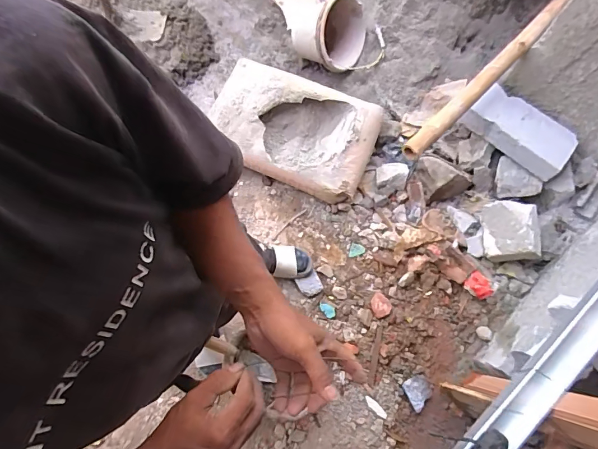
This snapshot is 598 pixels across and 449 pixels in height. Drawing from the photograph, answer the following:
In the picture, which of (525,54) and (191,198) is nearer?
(191,198)

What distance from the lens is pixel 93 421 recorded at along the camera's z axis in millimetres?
305

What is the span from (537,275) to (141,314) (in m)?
1.392

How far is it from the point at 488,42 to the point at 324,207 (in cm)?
94.9

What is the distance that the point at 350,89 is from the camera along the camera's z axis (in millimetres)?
1641

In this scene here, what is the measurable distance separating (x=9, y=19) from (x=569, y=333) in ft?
3.260

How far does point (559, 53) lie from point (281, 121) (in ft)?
3.123

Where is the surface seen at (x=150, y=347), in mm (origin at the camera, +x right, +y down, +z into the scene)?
(-131, 108, 349)

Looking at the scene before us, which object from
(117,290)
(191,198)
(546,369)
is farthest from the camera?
(546,369)

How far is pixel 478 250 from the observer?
1.353 metres

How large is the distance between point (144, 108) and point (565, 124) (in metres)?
1.566

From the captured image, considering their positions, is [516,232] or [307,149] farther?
[307,149]

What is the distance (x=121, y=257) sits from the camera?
0.259m

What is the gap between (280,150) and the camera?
1498mm

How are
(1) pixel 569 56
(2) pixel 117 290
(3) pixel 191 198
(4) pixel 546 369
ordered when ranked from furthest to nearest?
(1) pixel 569 56
(4) pixel 546 369
(3) pixel 191 198
(2) pixel 117 290

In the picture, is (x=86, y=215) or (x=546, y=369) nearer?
(x=86, y=215)

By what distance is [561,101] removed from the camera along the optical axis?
1.356 metres

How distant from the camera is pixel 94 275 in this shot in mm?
239

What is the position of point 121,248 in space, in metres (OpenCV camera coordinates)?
(-0.116, 0.016, 0.258)

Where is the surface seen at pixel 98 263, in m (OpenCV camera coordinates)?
(-0.122, 0.024, 0.240)

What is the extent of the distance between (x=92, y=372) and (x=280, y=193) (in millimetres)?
1238

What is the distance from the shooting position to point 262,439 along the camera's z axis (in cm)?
118.7

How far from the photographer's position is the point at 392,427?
3.967ft
